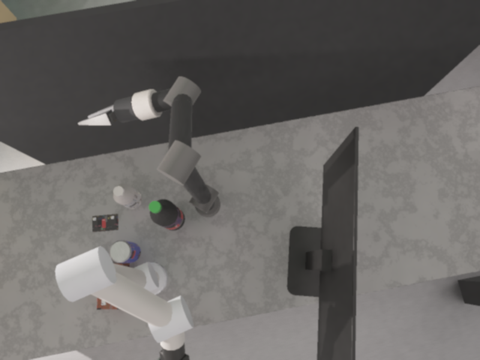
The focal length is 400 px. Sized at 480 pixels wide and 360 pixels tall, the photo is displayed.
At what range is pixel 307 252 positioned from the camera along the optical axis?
50.46 inches

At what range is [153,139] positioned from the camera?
1865mm

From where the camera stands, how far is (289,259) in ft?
4.28

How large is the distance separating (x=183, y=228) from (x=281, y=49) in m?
0.66

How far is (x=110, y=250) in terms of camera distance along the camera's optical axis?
47.26 inches

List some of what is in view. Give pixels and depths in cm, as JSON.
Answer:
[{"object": "bottle", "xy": [166, 214], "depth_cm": 112.0}]

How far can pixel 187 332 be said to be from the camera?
1898mm

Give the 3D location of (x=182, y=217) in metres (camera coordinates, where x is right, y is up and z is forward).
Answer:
(-0.182, -0.118, 1.284)

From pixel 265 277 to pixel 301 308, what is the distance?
2.347ft

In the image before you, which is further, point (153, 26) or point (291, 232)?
point (291, 232)

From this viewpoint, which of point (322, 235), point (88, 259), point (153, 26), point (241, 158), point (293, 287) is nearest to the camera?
point (88, 259)

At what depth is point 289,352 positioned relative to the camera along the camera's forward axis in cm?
187.9

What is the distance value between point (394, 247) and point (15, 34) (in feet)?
4.07

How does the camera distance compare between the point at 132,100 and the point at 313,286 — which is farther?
the point at 313,286

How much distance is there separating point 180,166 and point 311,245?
26.24 inches

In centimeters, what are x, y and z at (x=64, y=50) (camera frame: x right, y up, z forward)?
(-46.5, 34.2, 106.9)

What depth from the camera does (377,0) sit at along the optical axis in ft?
3.65

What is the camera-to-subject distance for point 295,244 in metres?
1.31
